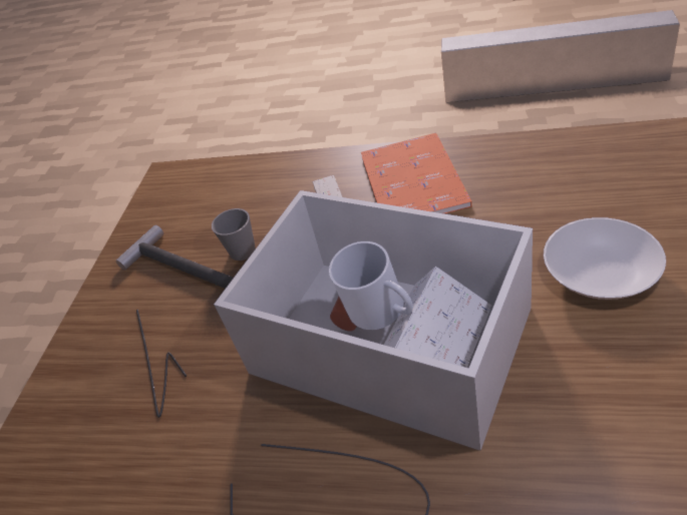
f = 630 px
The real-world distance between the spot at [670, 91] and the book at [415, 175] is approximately 1.6 m.
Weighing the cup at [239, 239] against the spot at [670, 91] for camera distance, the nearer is the cup at [239, 239].
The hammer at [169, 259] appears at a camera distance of 1.2 m.
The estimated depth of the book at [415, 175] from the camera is 1.3 m.
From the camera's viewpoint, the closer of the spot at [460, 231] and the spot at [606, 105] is the spot at [460, 231].
